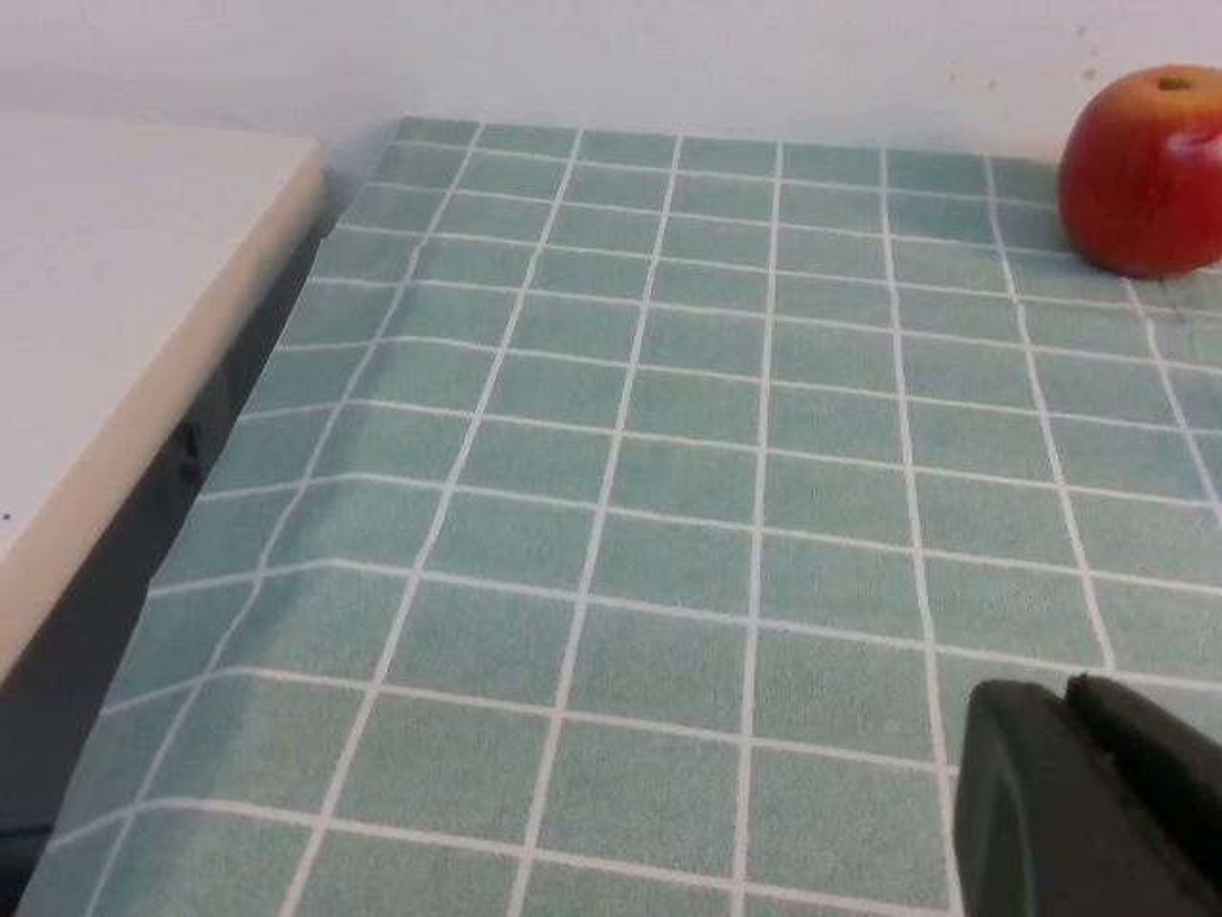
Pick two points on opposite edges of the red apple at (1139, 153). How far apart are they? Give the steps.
True size ≈ 8.6 cm
Edges: (1139, 71), (1139, 276)
Size in the image = 276 - 71 = 205 px
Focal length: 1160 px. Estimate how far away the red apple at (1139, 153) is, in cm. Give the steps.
Depth = focal length · true size / size in the image = 1160 · 8.6 / 205 = 48.7 cm
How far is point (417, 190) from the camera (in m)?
0.558
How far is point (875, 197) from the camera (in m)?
0.566
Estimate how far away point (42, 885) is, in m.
0.274
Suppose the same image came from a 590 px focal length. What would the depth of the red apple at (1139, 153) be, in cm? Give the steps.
Depth = focal length · true size / size in the image = 590 · 8.6 / 205 = 24.8 cm
